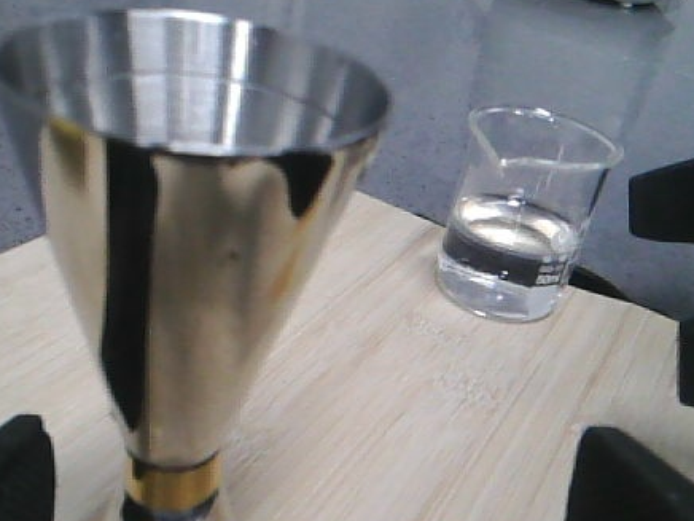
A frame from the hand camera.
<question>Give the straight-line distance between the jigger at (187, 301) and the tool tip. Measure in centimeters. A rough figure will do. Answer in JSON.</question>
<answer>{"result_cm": 4}</answer>
